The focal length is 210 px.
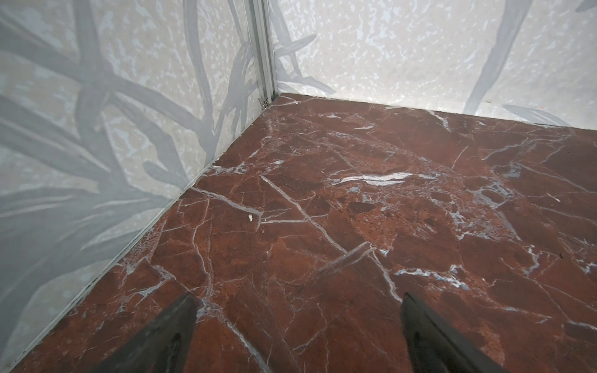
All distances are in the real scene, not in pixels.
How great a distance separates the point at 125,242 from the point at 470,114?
1.869ft

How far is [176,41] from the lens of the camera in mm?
278

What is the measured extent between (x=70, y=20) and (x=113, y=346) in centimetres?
26.2

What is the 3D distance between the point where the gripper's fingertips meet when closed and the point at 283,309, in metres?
0.086

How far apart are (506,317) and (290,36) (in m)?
0.470

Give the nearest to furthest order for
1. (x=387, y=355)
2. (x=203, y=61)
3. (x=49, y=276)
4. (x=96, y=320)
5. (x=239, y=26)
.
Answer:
(x=387, y=355) < (x=96, y=320) < (x=49, y=276) < (x=203, y=61) < (x=239, y=26)

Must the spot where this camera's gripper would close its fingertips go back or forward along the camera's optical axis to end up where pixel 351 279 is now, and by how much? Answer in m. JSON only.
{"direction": "forward", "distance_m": 0.085}

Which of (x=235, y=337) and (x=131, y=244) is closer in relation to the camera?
(x=235, y=337)

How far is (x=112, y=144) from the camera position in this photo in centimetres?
23.5

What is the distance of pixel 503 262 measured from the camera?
0.182m

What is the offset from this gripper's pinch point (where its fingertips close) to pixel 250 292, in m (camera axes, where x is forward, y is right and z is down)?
(0.084, -0.039, 0.034)

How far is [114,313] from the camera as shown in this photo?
17.3cm

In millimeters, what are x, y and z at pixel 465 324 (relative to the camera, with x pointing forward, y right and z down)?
(154, 123, 95)

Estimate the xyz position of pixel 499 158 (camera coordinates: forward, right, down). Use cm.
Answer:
(26.8, 25.9, -3.1)

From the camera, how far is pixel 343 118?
361 mm

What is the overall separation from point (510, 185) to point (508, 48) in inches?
8.35

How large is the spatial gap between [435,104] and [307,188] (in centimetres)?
31.0

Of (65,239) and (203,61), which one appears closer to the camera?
(65,239)

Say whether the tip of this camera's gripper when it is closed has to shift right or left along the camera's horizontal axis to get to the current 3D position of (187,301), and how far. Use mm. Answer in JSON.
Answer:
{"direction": "left", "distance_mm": 46}

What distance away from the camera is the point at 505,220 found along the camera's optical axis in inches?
8.23

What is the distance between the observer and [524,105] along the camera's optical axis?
1.113ft

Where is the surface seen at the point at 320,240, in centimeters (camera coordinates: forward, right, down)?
(20.6, 2.2, 5.1)

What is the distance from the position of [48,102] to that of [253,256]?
22.4 cm

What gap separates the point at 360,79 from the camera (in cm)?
40.9

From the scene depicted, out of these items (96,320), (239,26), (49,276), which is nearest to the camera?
(96,320)

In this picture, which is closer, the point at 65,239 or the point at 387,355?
the point at 387,355

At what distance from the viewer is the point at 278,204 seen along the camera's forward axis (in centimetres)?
24.0
